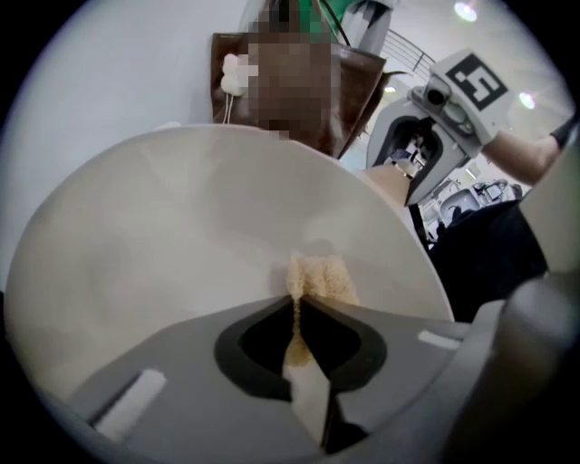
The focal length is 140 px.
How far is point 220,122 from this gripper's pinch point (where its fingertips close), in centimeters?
38.2

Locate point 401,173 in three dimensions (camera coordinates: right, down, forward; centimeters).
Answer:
(11.9, -6.3, 11.9)

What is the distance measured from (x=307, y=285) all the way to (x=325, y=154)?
0.29 metres

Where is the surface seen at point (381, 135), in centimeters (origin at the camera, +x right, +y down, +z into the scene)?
(10.3, -10.9, 11.9)

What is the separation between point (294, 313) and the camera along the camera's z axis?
98 mm

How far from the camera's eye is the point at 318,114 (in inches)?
8.66

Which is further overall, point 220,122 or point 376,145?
point 220,122

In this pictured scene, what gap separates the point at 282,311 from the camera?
0.09 m

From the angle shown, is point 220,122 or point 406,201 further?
point 220,122

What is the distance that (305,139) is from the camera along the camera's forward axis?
0.865ft

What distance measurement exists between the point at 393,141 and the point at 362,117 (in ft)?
0.58

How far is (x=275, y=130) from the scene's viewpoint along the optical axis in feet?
0.85

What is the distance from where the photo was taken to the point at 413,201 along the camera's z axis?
118mm

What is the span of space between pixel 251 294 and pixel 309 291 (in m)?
0.05

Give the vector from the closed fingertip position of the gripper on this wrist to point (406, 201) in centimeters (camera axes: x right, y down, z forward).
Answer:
(11.8, -8.6, 1.2)

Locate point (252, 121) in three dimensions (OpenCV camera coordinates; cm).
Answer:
(-8.5, -24.0, 24.6)

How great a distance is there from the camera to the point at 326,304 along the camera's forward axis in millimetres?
84

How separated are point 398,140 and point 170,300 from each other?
1.031ft

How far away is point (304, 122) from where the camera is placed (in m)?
0.24

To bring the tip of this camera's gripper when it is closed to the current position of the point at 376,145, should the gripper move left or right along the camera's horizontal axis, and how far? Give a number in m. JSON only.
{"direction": "right", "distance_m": 0.089}

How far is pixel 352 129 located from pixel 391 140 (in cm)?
17.1

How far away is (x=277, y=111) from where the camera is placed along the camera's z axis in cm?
22.8

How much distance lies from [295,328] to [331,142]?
32.8 centimetres
